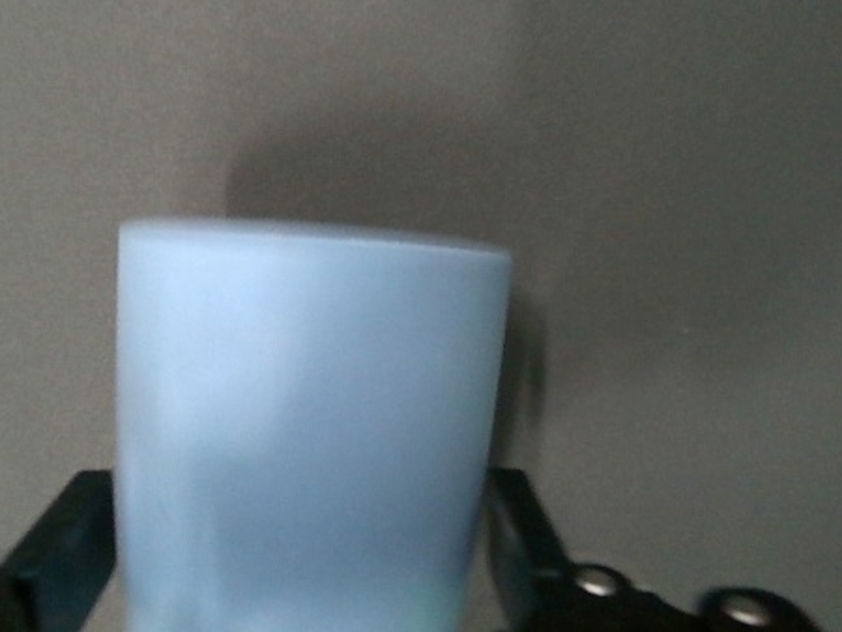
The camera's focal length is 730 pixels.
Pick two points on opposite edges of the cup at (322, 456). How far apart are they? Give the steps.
Physical size ≈ 6.7 cm
Opposite edges: (116, 456), (485, 456)
Size in the image = 485 - 116 = 369 px
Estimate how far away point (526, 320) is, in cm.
17.7
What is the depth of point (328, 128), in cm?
17.7
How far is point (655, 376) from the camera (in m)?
0.176
